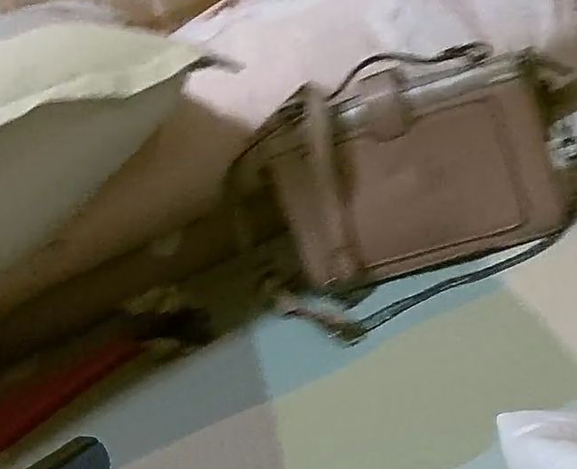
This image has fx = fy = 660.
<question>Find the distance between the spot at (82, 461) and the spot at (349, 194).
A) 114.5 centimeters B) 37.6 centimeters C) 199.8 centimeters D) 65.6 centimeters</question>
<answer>B</answer>
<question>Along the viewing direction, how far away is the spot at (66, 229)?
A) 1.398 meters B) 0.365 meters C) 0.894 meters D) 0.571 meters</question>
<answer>D</answer>
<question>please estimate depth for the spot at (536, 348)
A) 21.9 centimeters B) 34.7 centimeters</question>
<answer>B</answer>
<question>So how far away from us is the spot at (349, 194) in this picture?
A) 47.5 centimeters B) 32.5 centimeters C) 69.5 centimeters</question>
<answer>A</answer>
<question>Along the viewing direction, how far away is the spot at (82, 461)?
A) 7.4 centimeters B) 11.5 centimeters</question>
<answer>B</answer>
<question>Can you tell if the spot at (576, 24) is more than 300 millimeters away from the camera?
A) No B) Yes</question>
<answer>B</answer>
